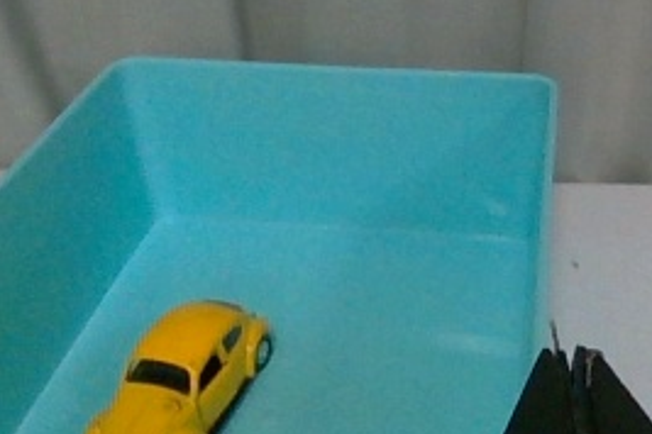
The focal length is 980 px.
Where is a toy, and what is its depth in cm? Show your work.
Position in the image: (201, 354)
Endpoints: (127, 364), (219, 424)
Size in pixels = √((219 − 127)² + (424 − 364)²) = 110 px
True size ≈ 4.6 cm
Depth = focal length × true size / size in pixels = 980 × 4.6 / 110 = 41.0 cm
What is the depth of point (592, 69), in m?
0.564
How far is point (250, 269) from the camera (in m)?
0.529
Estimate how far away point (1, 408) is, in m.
0.414
